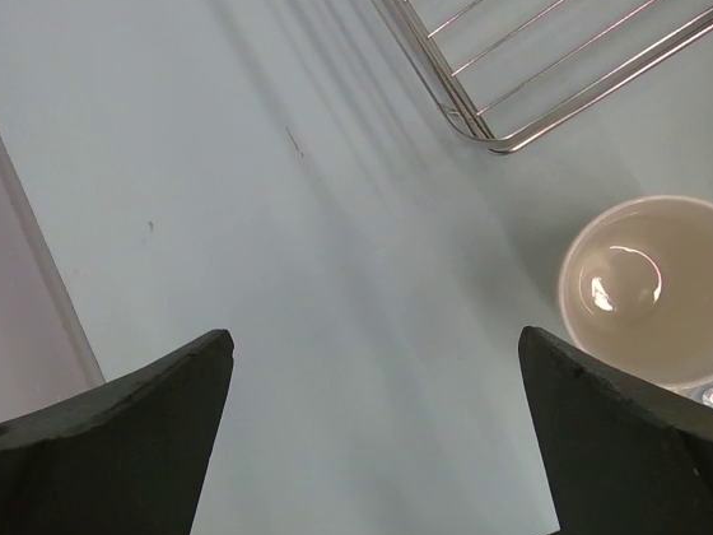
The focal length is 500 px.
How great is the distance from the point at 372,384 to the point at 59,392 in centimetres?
29.8

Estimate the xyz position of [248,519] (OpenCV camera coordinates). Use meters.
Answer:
(-0.082, 0.191, 0.368)

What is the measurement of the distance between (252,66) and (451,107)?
0.510 ft

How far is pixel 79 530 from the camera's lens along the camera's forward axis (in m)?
0.077

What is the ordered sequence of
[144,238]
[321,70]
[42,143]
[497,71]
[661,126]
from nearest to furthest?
1. [661,126]
2. [497,71]
3. [321,70]
4. [144,238]
5. [42,143]

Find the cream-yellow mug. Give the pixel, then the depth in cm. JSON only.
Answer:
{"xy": [666, 289], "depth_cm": 26.0}

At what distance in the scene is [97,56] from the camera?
425mm

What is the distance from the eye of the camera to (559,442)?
0.363 feet

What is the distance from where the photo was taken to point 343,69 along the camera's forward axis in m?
0.350

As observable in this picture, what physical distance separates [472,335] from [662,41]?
209mm

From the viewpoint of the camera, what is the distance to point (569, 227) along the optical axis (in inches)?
11.71

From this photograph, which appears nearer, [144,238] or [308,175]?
[308,175]

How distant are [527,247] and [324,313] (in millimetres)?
146

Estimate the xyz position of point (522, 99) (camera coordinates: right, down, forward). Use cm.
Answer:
(10.5, -10.6, 30.9)

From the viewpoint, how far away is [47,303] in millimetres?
480

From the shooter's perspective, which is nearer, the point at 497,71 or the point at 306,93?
the point at 497,71

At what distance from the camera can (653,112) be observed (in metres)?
0.282

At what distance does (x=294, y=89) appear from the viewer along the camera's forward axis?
0.362m
